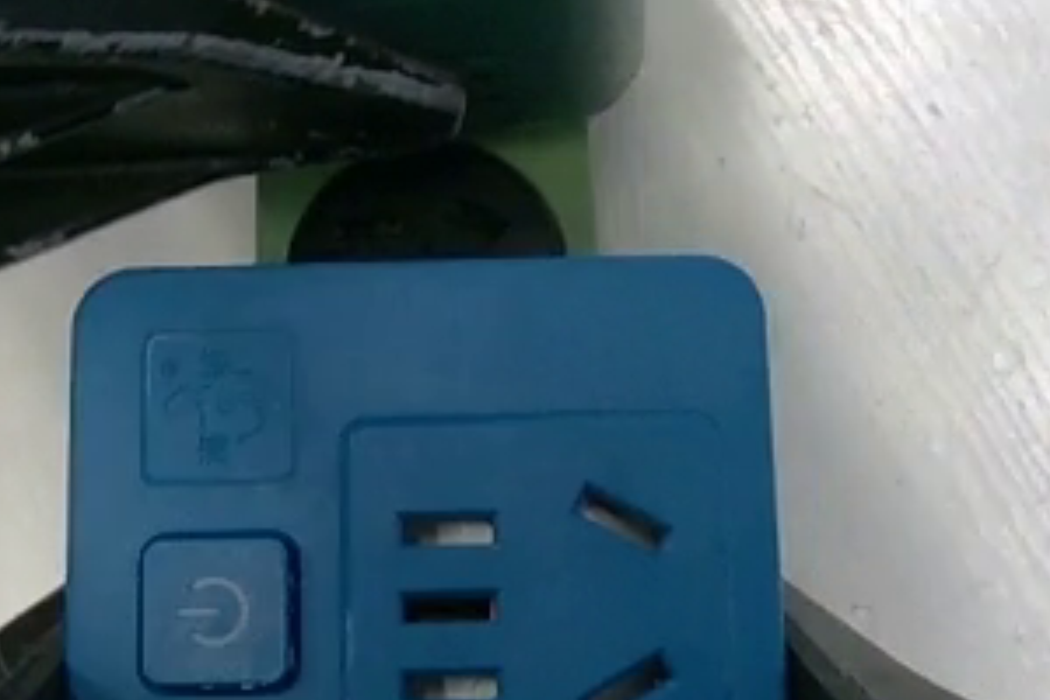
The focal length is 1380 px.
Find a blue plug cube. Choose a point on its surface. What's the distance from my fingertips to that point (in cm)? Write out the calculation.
Where the fingertips would meet: pixel (435, 597), depth ≈ 14.9 cm
Blue plug cube: pixel (432, 635), depth ≈ 11.1 cm
Ahead = object depth - fingertip depth = 11.1 - 14.9 = -3.8 cm
Right of the fingertips ≈ 0.0 cm
Down from the fingertips ≈ -0.1 cm
Distance = √(ahead² + right² + down²) = √((-3.8)² + 0.0² + (-0.1)²) = 3.8 cm
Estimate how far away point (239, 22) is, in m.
0.128
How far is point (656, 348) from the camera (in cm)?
11.4
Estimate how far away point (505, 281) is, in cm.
11.5
